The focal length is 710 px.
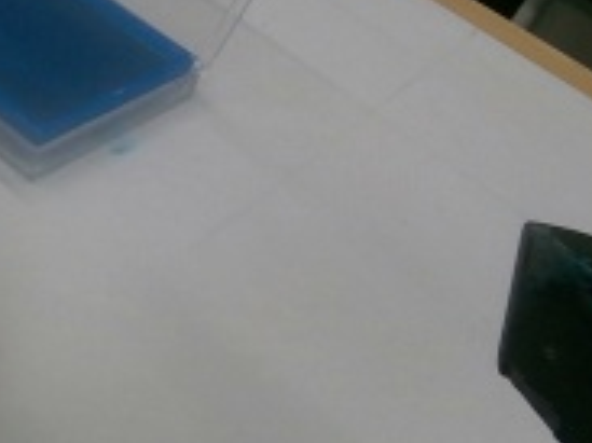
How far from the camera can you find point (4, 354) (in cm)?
16.7

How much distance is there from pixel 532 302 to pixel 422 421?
12.1 centimetres

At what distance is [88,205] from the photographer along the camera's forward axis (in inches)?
8.42

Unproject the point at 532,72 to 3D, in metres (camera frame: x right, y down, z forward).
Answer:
(0.129, -0.083, 0.420)

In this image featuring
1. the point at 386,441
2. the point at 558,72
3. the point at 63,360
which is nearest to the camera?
the point at 63,360

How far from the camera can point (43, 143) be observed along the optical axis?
205 mm

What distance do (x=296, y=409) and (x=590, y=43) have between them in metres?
1.63

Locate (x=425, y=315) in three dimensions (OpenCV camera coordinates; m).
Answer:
(0.042, 0.031, 0.241)

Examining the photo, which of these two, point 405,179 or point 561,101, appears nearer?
point 405,179

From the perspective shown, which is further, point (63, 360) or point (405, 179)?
point (405, 179)

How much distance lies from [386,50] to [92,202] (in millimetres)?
207

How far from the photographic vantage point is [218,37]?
27.2cm

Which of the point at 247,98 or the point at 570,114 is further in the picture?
the point at 570,114

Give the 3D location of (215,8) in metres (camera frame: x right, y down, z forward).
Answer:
(-0.032, -0.082, 0.272)

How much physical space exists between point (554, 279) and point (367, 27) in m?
0.31

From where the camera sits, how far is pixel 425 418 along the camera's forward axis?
0.21 meters

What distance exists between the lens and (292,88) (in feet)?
1.02

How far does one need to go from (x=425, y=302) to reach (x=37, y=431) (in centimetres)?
13.8

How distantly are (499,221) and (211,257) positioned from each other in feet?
0.44

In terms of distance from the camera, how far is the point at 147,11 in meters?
0.28

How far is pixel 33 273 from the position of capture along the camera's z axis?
18.8 cm

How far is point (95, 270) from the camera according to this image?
0.648ft

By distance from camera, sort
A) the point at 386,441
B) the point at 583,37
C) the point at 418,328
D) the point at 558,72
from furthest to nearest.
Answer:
1. the point at 583,37
2. the point at 558,72
3. the point at 418,328
4. the point at 386,441
